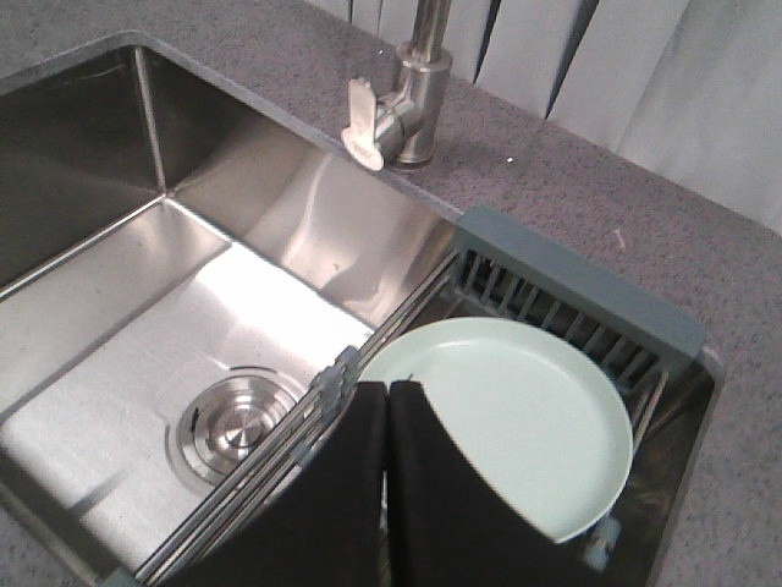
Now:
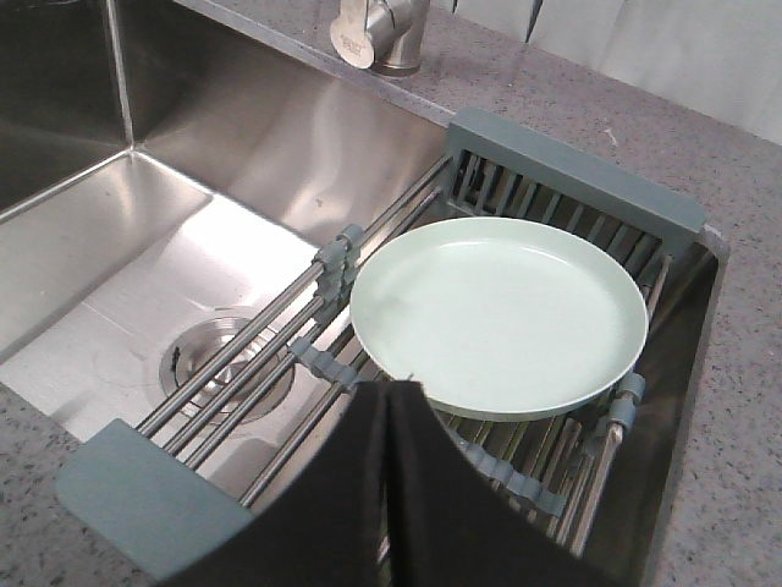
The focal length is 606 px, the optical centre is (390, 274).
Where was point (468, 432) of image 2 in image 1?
hidden
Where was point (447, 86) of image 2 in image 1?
[458, 179]
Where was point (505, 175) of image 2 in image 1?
[509, 274]
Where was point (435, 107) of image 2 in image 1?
[444, 204]
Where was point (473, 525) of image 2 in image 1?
on the gripper
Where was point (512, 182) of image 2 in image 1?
[516, 283]
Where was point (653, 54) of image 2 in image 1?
[672, 144]
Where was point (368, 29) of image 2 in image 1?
[377, 140]
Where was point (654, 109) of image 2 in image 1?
[667, 205]
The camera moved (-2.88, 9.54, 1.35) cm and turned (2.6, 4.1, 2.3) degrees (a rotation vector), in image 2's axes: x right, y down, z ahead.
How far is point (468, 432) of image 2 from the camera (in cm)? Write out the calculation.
Match in image 1: hidden, so can't triangulate
Depth by eye ≈ 35.9 cm
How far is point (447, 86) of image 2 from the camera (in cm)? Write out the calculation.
Match in image 1: (458, 179)
Lens distortion: small
Without the rotation = (458, 179) rotated by (-2.6, -4.1, -2.3) degrees = (411, 206)
Shift in y = 206 - 86 = 120 px
Pixels from centre = 206 - 274 = -68 px
Depth = (focal length * move down - pixels from centre * move ahead) / shift = (606 * 9.54 - (-68) * 1.35) / 120 = (5781.24 - (-91.8)) / 120 = 5873.04 / 120 = 48.9 cm
